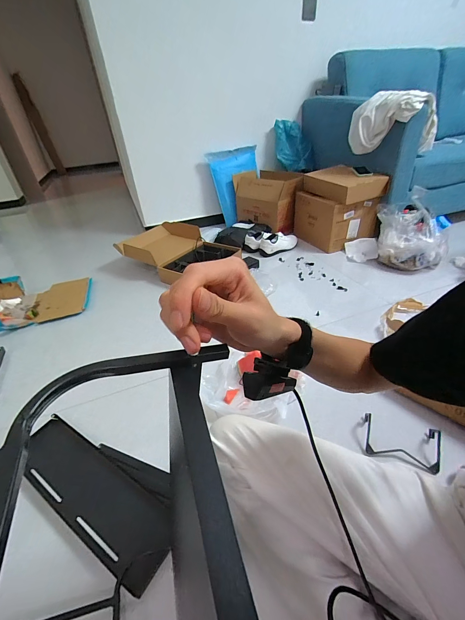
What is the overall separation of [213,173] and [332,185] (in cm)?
82.9

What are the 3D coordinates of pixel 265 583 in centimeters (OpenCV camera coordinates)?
(5.3, 44.5, 45.8)

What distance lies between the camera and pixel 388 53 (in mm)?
1749

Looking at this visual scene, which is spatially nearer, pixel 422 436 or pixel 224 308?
pixel 224 308

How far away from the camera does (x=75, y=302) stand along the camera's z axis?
1.286m

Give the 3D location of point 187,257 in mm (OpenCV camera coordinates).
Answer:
(-242, -284, 1526)

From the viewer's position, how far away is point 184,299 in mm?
191

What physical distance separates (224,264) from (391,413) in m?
0.721

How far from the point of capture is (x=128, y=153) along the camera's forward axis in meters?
2.063

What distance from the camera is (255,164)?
1.907 m

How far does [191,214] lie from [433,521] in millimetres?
2460

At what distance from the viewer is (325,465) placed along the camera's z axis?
512mm

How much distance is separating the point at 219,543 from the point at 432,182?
1.953m

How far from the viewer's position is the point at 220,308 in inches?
8.53

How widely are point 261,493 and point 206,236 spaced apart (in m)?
1.506

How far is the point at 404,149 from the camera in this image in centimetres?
142.5

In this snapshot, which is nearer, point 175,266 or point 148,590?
point 148,590

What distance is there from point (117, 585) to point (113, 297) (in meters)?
1.031

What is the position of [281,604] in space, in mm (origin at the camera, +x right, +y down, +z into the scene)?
(76, 461, 441)

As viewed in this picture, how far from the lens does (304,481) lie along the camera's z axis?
1.619 feet

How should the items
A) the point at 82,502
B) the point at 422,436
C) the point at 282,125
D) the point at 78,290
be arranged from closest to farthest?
the point at 82,502 → the point at 422,436 → the point at 78,290 → the point at 282,125

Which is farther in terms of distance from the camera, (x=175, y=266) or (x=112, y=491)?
(x=175, y=266)

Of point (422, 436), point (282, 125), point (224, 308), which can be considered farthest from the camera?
point (282, 125)
